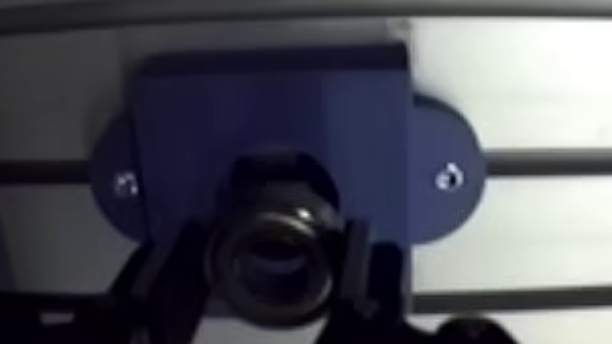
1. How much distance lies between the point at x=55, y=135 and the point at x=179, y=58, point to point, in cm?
Around 5.2 cm, point to point.
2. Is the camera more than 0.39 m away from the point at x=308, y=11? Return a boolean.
false
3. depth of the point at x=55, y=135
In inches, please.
Somewhere near 9.4 in.
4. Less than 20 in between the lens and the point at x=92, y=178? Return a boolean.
true
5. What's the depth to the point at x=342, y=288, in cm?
It's roughly 14.6 cm from the lens.
